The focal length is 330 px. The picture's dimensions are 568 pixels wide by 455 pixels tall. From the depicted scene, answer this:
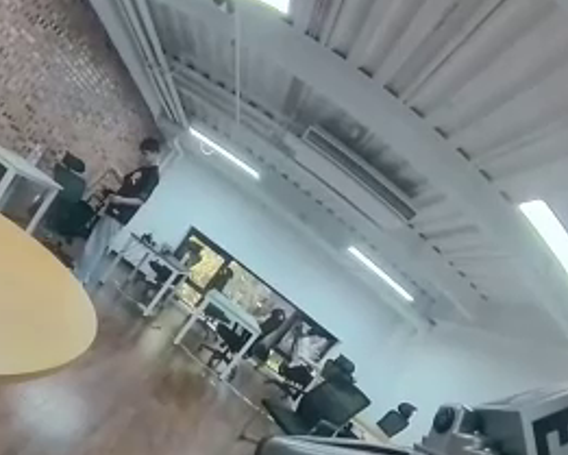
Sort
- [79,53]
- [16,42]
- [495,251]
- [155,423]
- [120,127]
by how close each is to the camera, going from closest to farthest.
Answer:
1. [155,423]
2. [16,42]
3. [79,53]
4. [495,251]
5. [120,127]

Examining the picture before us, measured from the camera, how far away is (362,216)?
4278mm

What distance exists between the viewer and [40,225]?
3025 mm

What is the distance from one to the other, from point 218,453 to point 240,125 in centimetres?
357.6

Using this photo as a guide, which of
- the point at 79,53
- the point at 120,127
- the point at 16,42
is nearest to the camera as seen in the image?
the point at 16,42

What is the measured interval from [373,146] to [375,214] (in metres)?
0.725

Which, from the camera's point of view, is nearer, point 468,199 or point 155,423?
point 155,423

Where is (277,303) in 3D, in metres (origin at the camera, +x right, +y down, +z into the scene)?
(-0.078, 1.117, 4.812)

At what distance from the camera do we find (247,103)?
373.9 cm

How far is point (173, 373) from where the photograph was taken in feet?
8.577

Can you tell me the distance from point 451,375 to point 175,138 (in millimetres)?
5313

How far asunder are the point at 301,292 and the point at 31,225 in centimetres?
368.5

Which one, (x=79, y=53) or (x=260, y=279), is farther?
(x=260, y=279)

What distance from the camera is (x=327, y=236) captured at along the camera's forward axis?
5.097 metres

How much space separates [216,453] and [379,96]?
2.880 metres

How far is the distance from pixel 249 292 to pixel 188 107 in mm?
2913

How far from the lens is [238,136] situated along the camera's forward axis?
482.5cm

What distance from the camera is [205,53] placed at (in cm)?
360.8

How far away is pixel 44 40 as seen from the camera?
7.824 ft

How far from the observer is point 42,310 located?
0.582m

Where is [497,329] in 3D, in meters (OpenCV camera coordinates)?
(2.776, 1.139, 3.862)

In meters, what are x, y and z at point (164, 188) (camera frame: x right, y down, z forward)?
(-1.789, -0.653, 4.891)

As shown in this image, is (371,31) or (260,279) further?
(260,279)
